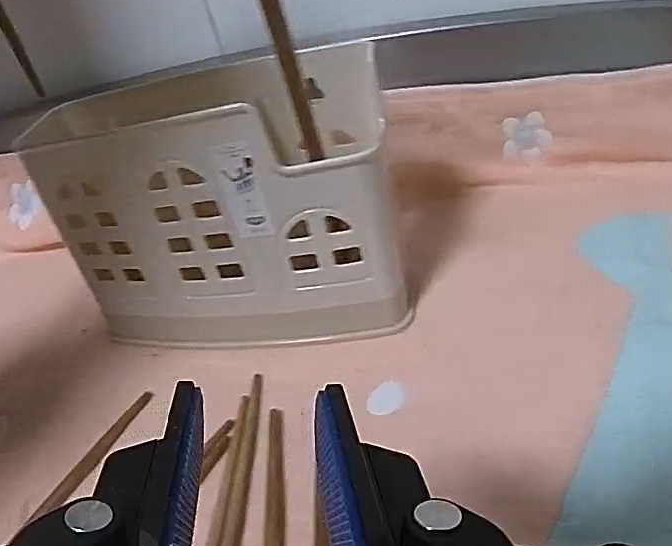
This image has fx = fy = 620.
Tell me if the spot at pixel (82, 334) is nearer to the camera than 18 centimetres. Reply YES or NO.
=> NO
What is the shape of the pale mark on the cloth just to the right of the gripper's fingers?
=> A rounded oval
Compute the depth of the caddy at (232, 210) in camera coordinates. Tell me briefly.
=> About 29.3 centimetres.
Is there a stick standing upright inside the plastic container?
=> Yes, a brown stick is standing in the container.
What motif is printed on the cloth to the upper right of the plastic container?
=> A pale flower
